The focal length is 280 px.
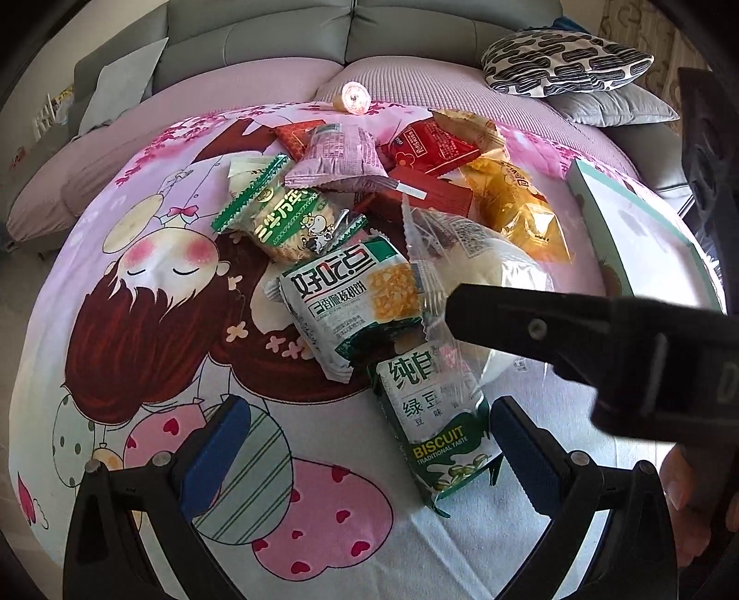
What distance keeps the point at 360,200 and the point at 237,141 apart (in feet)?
0.558

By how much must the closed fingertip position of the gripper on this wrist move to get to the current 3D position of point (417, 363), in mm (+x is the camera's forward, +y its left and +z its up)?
(-14, -21, 16)

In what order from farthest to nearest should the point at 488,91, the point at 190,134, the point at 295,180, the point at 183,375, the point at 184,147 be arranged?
1. the point at 488,91
2. the point at 190,134
3. the point at 184,147
4. the point at 295,180
5. the point at 183,375

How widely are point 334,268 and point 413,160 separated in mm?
125

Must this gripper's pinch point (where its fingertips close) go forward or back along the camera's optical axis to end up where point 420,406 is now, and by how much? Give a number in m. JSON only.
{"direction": "back", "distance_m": 0.024}

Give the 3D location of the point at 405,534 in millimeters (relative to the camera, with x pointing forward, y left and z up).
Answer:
(98, -17, -96)

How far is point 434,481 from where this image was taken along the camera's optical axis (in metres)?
0.092

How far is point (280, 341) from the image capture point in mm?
142

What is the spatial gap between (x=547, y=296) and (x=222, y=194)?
219mm

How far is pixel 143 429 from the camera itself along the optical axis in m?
0.107

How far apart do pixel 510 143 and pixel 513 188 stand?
197 mm

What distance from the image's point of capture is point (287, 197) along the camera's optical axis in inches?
5.99

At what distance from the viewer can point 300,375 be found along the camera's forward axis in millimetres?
134

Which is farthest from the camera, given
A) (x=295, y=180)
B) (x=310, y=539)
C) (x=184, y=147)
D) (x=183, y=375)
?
(x=184, y=147)

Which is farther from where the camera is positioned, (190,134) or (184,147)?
(190,134)

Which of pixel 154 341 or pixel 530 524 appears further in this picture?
pixel 154 341

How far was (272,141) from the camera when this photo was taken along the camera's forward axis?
0.224 meters

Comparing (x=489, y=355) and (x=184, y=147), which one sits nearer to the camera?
(x=489, y=355)

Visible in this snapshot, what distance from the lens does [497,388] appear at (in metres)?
0.135

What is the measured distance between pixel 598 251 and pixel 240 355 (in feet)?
0.934

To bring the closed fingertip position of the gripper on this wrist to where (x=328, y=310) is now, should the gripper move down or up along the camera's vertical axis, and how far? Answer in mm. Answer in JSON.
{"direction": "up", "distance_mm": 38}

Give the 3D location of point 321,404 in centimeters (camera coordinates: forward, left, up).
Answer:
(12.7, 2.2, -4.0)

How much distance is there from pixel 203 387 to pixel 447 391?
11.8 cm

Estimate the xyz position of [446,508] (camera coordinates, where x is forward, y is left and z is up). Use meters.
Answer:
(0.104, -0.036, -0.087)

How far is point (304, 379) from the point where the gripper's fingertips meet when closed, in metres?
0.031

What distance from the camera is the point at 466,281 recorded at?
0.323ft

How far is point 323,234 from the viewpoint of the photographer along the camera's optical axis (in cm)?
15.9
